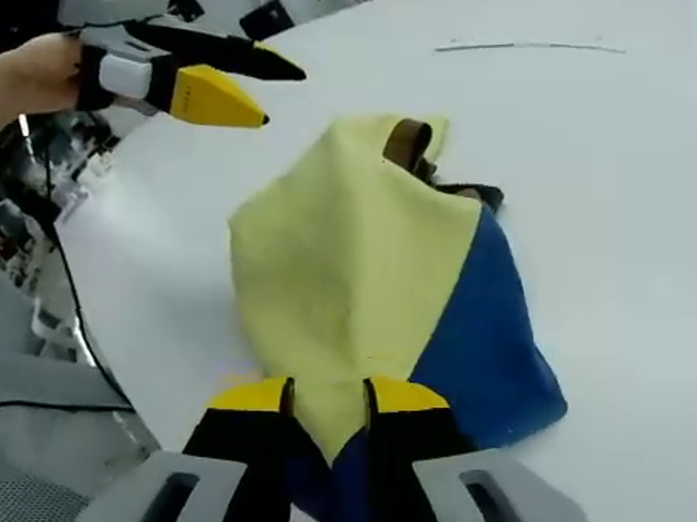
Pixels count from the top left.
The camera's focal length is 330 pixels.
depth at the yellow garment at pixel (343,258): 6.4 in
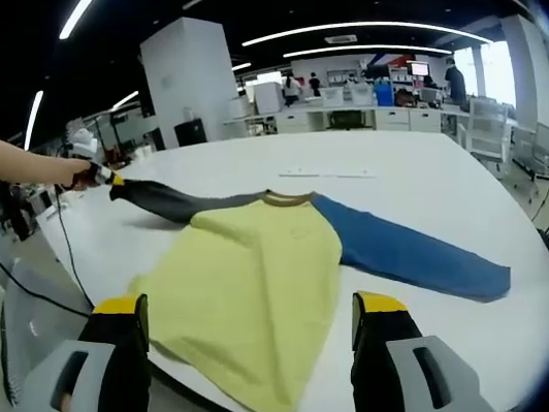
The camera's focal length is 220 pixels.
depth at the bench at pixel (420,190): 17.4 in
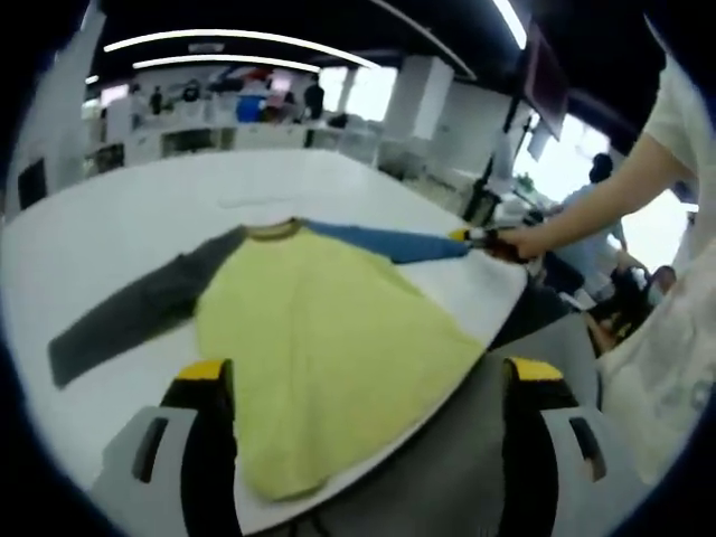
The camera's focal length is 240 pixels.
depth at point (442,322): 14.2 in
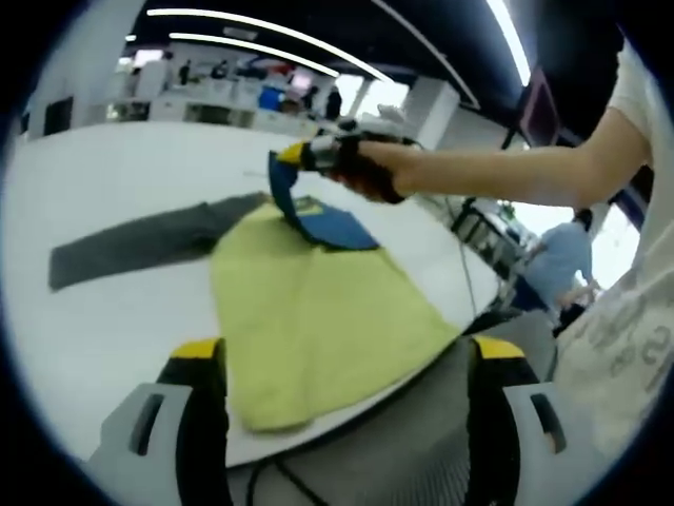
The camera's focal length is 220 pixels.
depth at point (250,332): 8.4 in
